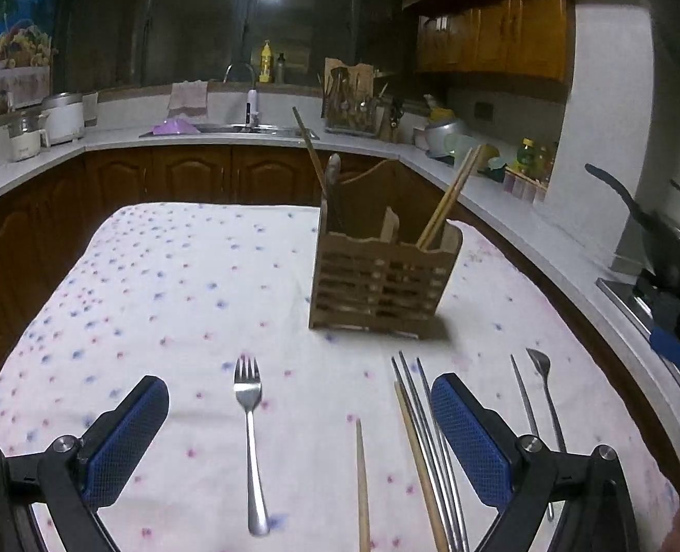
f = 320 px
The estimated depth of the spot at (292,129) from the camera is 155.2 centimeters.
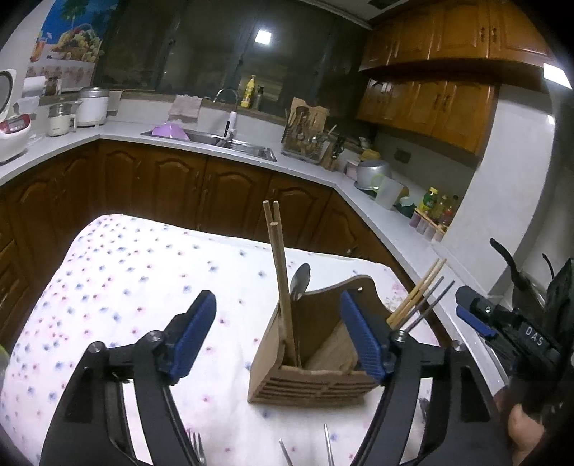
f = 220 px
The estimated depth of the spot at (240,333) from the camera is 30.4 centimeters.
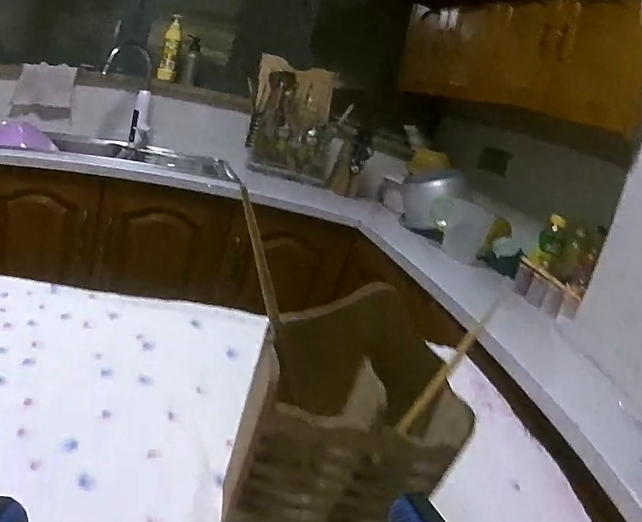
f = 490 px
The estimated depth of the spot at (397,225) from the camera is 152.8 centimeters.
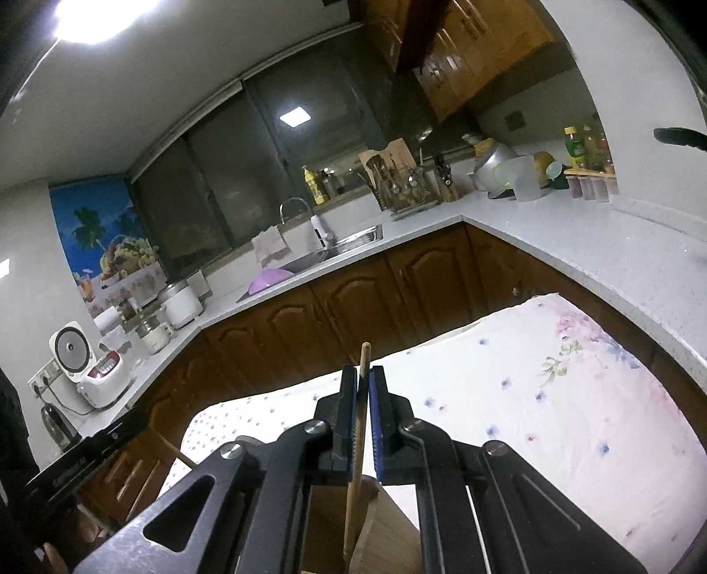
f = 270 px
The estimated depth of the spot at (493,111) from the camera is 113.6 centimeters.
